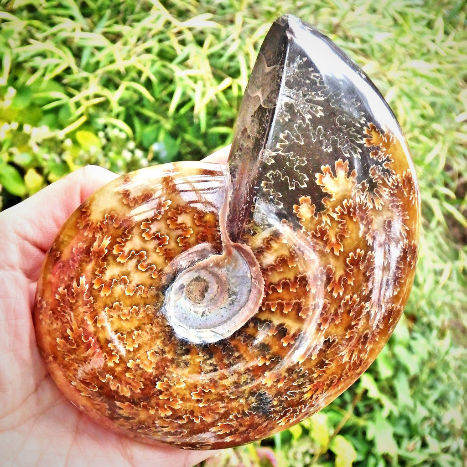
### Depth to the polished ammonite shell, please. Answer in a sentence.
The camera sees the polished ammonite shell at a depth of 20.4 cm.

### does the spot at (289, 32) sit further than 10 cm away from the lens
yes

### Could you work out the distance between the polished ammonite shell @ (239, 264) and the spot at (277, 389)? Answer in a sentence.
From the polished ammonite shell @ (239, 264) to the spot at (277, 389) it is 3.8 cm.

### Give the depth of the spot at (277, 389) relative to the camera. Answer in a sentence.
The z-distance from the camera to the spot at (277, 389) is 20.0 cm.

